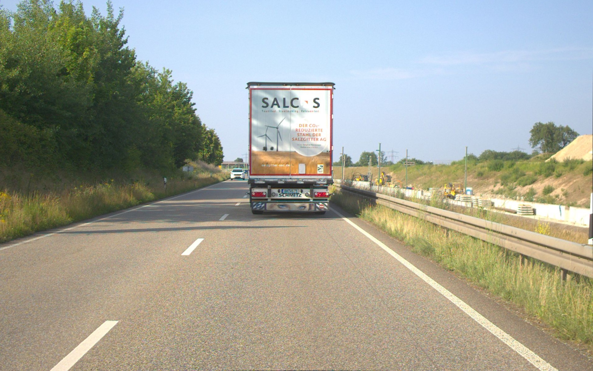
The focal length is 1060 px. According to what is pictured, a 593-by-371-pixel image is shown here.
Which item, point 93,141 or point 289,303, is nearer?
point 289,303

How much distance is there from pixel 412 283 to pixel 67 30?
139 ft

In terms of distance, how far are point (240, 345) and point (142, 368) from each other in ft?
4.18

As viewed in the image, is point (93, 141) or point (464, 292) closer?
point (464, 292)

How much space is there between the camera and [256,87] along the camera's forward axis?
30461mm

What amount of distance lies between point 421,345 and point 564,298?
83.7 inches

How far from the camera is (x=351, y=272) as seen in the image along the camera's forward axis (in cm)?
1563

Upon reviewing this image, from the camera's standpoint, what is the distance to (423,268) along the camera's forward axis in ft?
52.9

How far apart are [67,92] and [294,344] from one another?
140ft

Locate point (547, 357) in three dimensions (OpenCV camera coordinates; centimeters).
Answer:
(207, 143, 868)

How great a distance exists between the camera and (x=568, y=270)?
37.3ft

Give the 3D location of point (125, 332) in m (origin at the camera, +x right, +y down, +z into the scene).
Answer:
(-1.55, 1.38, 9.73)

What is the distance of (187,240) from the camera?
22.1m

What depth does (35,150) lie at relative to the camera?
4389 cm

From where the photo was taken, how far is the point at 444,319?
10784mm

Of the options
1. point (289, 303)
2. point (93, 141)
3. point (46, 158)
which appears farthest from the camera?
point (93, 141)

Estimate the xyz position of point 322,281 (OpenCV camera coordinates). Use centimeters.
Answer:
(38, 134, 1436)

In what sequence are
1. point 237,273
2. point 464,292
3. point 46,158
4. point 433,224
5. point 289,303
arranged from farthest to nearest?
point 46,158, point 433,224, point 237,273, point 464,292, point 289,303

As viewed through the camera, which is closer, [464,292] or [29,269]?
[464,292]

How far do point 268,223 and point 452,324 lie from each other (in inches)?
711

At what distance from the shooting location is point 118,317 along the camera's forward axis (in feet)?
35.2

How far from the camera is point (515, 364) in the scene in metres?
8.36

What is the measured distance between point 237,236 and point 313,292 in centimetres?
1043
